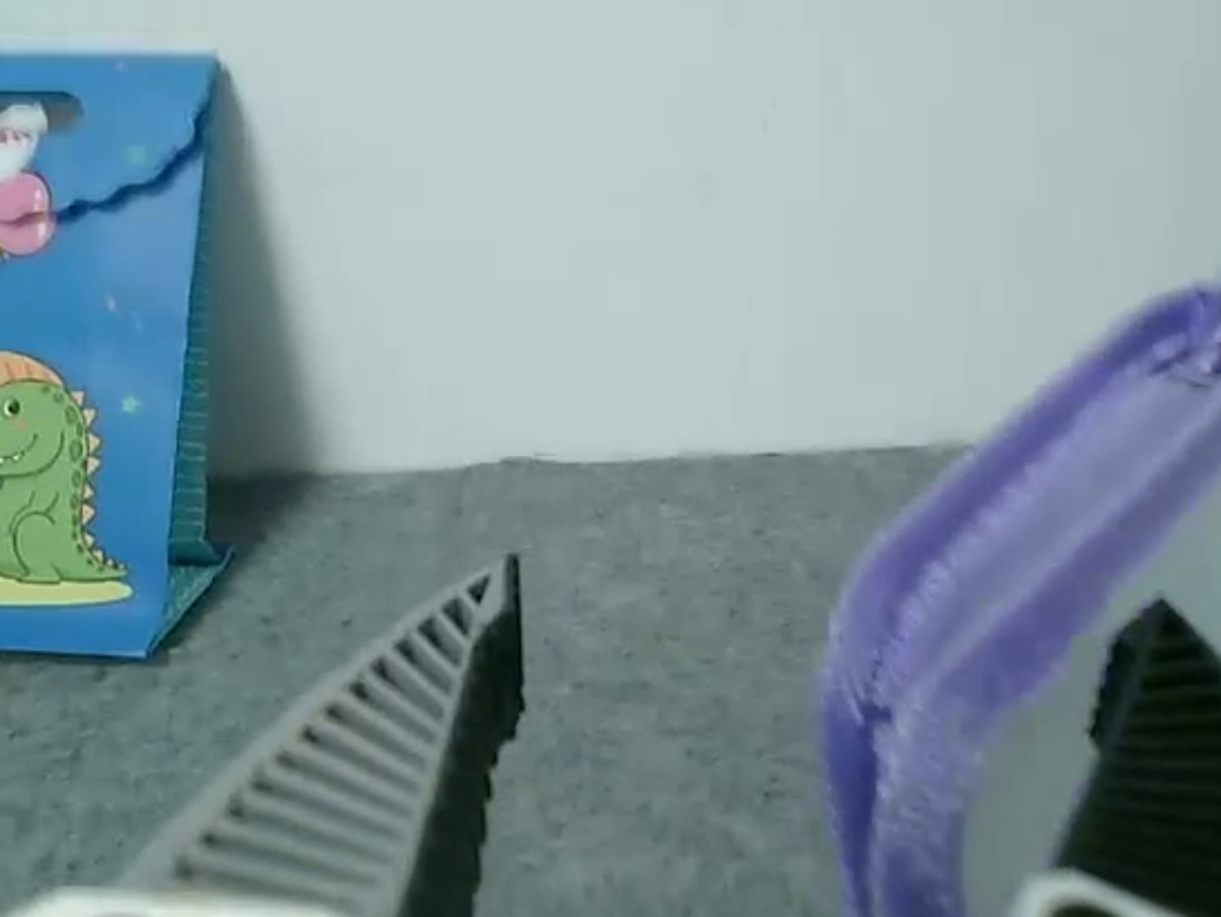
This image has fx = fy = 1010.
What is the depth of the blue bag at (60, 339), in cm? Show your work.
Physical size ≈ 24.7 cm
Edge pixels: (60, 57), (60, 651)
Size in pixels = 651 - 57 = 594 px
Depth = focal length · physical size / size in pixels = 1010 · 24.7 / 594 = 42.0 cm
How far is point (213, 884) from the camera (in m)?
0.079
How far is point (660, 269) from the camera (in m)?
0.479
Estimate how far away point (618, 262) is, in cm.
47.8
